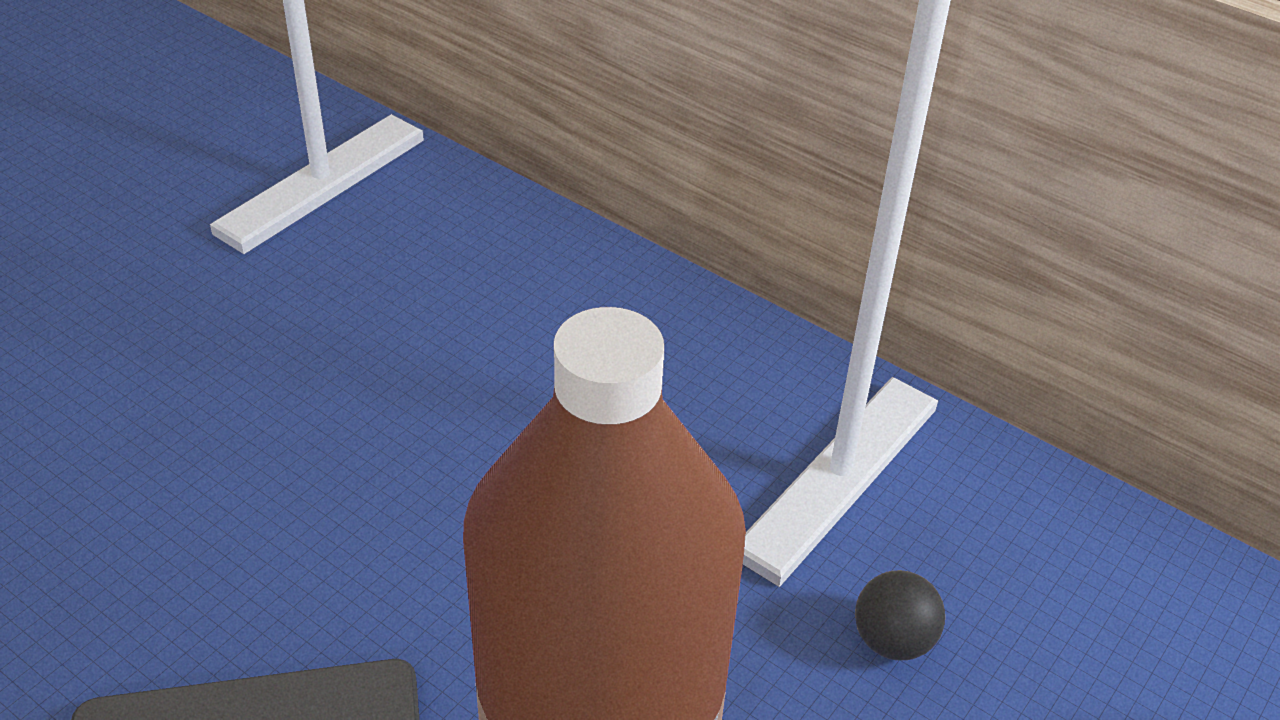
(1) Which is more close to camera, the ball at pixel (x=900, y=615) or pixel (x=853, y=277)?
Solution: It's the ball at pixel (x=900, y=615).
(2) I want to know how far the ball at pixel (x=900, y=615) is from the bottle at pixel (x=603, y=546).
Solution: Somewhere around 29.5cm.
(3) Which is closer to where the photo was taken from, pixel (x=267, y=679) or pixel (x=533, y=480)?
Solution: Looks like pixel (x=533, y=480).
